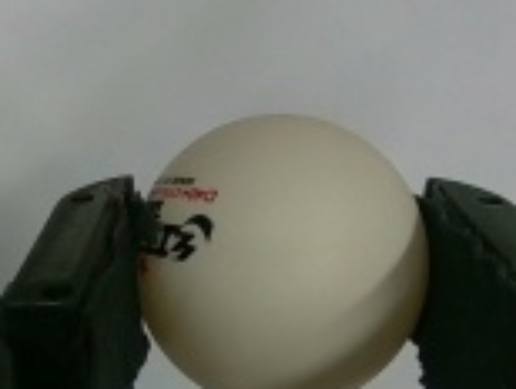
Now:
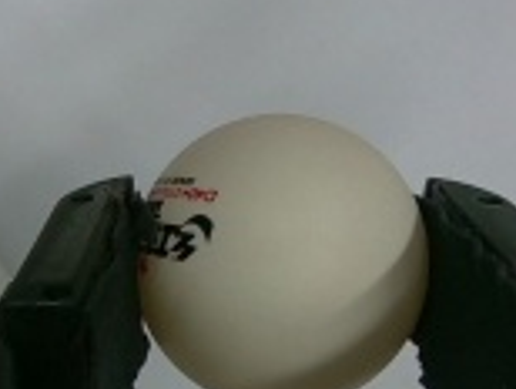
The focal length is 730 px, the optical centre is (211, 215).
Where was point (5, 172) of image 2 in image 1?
out of view
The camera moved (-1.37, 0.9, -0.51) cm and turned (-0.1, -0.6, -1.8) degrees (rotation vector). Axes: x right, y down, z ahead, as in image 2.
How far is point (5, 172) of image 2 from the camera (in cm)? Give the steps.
In image 1: out of view, so can't triangulate
Depth by eye ≈ 25.0 cm
